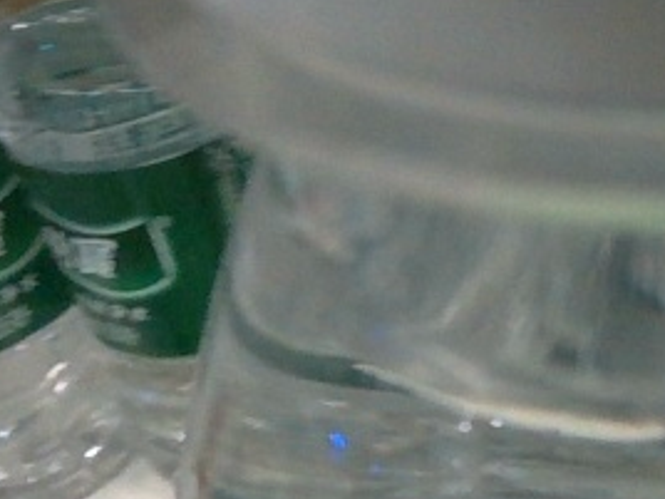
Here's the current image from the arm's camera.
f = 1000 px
In camera coordinates, the surface at (18, 78) has a depth of 0.224 m.
In camera coordinates, the surface at (28, 420) has a depth of 0.290 m.
In camera coordinates, the surface at (16, 16) has a depth of 0.218 m.
In camera coordinates, the surface at (120, 463) has a depth of 0.314 m.
